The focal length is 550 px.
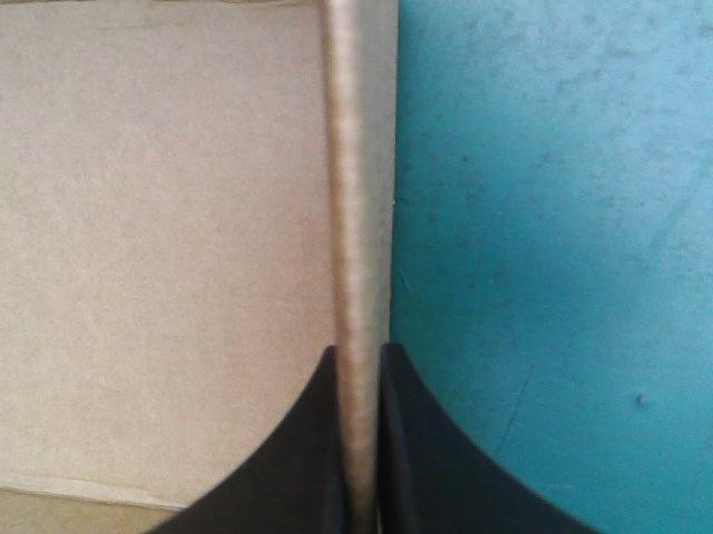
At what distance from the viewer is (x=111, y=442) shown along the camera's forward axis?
0.208 m

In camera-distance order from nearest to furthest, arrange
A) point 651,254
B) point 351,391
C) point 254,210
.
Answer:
point 351,391 < point 651,254 < point 254,210

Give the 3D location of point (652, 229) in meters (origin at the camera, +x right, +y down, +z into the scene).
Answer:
(0.081, -0.003, 0.151)

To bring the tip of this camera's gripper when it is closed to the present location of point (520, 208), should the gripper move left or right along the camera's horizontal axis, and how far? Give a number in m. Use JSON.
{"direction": "right", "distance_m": 0.046}

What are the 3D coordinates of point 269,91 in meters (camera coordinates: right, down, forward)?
(-0.026, -0.045, 0.165)

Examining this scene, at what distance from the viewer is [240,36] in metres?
0.163

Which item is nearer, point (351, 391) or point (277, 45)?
point (351, 391)

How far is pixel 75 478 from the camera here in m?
0.216

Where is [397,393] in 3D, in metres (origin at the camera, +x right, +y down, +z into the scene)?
(0.007, 0.026, 0.096)

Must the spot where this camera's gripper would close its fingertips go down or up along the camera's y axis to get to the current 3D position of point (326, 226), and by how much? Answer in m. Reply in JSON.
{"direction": "up", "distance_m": 0.037}

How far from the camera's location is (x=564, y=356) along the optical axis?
0.164 m

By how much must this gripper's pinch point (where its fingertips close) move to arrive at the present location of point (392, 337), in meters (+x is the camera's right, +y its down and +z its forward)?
(0.011, -0.001, 0.056)

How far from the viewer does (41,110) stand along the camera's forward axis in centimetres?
18.0

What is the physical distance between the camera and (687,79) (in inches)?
5.60

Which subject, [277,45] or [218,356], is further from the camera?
[218,356]

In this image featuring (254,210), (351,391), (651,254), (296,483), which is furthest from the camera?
(254,210)

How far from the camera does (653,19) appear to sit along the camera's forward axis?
142 millimetres

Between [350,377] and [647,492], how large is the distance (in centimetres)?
11.9

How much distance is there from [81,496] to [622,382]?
20.1 cm

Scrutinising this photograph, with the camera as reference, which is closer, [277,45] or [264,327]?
[277,45]

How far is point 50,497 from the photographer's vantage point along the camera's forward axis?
0.714 feet

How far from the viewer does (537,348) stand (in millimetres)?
166

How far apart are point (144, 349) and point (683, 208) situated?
0.575 ft

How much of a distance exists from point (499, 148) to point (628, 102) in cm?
3.4

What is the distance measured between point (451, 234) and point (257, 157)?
0.064 meters

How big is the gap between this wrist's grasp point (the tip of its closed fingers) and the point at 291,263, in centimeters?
6.4

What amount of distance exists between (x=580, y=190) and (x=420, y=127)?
49 mm
